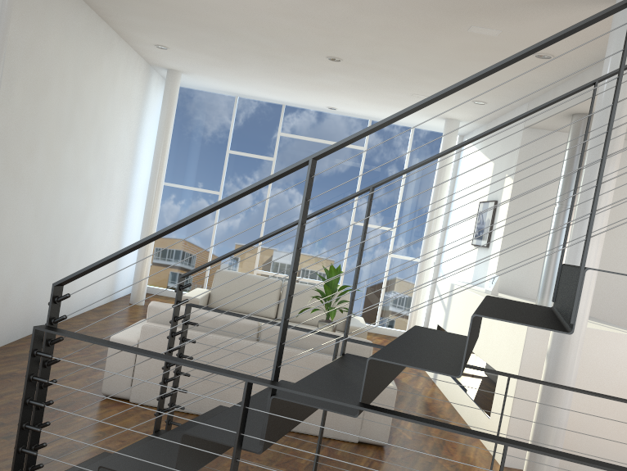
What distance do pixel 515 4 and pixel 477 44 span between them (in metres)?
0.83

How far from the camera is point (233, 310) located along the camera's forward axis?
6.56 m

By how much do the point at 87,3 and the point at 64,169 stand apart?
1198 millimetres

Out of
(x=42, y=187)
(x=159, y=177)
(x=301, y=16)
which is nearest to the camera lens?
(x=301, y=16)

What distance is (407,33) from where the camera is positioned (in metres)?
4.58

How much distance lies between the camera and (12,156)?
4.38m

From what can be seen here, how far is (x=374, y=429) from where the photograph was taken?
394cm

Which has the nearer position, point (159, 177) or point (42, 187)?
point (42, 187)

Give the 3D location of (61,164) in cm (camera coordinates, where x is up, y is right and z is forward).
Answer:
(52, -183, 525)

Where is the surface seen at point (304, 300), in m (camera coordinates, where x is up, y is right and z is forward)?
(-0.59, -0.09, 6.62)

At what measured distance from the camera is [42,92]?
185 inches

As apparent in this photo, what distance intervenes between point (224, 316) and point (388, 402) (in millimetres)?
1014

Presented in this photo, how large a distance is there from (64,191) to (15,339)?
1.16m

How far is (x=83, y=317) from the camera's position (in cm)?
619

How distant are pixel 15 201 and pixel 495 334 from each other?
3132 mm

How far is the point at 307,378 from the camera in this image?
2281 mm

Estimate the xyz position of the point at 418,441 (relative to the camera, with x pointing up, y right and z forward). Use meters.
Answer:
(-1.20, 0.61, 4.20)

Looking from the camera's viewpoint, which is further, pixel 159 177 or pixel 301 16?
pixel 159 177

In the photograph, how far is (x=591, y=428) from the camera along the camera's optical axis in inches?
158

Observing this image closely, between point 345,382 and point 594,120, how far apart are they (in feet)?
6.02

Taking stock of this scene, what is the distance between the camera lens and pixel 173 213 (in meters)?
8.40

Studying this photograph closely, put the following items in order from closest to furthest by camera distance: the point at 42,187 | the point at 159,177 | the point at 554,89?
the point at 42,187, the point at 554,89, the point at 159,177

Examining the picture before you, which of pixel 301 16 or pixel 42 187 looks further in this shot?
pixel 42 187
